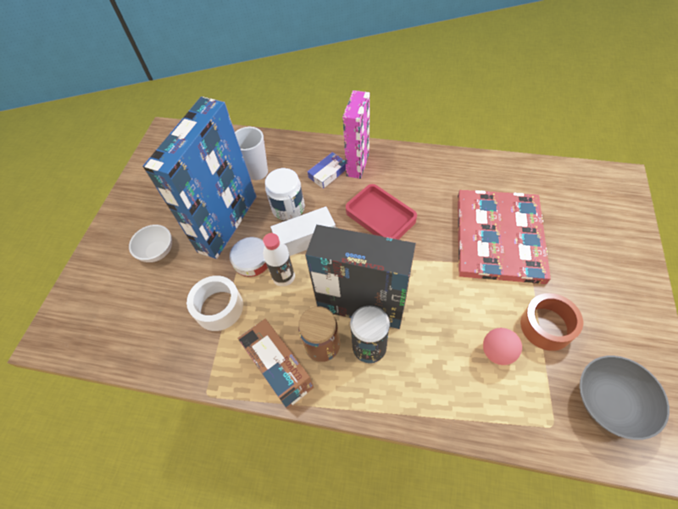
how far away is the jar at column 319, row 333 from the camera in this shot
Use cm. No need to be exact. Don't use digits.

seventy-four centimetres

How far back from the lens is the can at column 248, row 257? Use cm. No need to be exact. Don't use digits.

ninety-two centimetres

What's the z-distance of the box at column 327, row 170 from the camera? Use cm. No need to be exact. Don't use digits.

one hundred five centimetres

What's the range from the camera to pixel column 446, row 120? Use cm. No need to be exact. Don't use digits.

two hundred forty-eight centimetres

